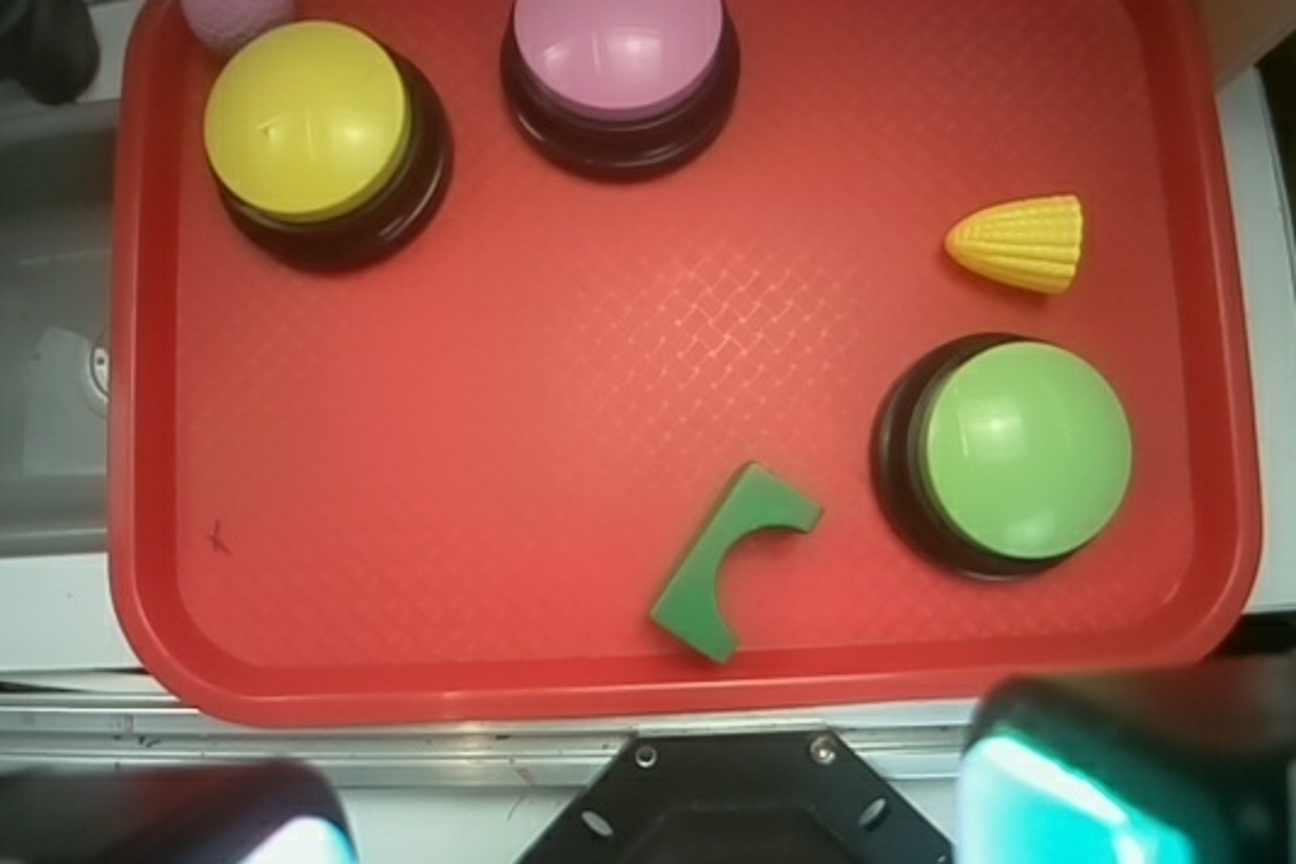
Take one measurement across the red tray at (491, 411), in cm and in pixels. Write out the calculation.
Actual span ≈ 42.6 cm
Opposite edges: (112, 326), (1241, 326)
Apparent span = 1241 - 112 = 1129 px
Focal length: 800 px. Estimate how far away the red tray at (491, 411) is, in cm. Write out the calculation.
Depth = focal length · actual span / apparent span = 800 · 42.6 / 1129 = 30.2 cm
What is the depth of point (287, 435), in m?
0.298
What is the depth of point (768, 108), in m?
0.309
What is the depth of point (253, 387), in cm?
29.8
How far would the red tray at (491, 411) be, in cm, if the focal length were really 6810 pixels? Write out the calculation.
Depth = focal length · actual span / apparent span = 6810 · 42.6 / 1129 = 257.0 cm
